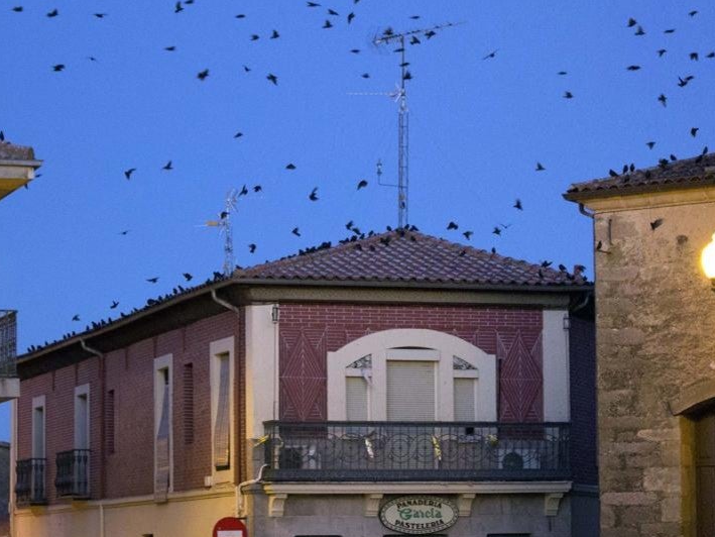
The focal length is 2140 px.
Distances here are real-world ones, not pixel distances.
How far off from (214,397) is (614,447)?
13.7 metres

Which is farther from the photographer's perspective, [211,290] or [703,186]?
[211,290]

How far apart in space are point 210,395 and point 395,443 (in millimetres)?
3607

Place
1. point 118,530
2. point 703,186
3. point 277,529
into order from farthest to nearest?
1. point 118,530
2. point 277,529
3. point 703,186

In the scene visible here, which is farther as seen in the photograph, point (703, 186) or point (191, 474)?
point (191, 474)

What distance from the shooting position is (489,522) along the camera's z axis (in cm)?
3318

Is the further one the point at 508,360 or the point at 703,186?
the point at 508,360

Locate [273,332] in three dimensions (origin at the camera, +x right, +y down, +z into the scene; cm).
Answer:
(-130, 99, 3324)

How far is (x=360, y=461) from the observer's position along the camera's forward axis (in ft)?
108

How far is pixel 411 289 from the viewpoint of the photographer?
33538mm

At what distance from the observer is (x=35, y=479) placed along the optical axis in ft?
144

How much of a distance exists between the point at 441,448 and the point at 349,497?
165 cm

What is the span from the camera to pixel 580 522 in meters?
33.8

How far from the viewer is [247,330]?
109ft

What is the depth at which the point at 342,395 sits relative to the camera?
3335 centimetres

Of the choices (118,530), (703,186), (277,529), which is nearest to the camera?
(703,186)

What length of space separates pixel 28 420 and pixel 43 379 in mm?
1115

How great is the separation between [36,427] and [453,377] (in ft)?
46.4

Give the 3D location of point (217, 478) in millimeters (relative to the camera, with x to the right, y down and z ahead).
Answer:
(-2237, 3355, 34214)

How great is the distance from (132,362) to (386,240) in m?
6.74

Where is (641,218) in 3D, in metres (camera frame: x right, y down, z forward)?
(2.93, -0.51, 22.04)

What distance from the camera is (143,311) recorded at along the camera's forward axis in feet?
123

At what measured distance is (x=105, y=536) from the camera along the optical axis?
4006cm
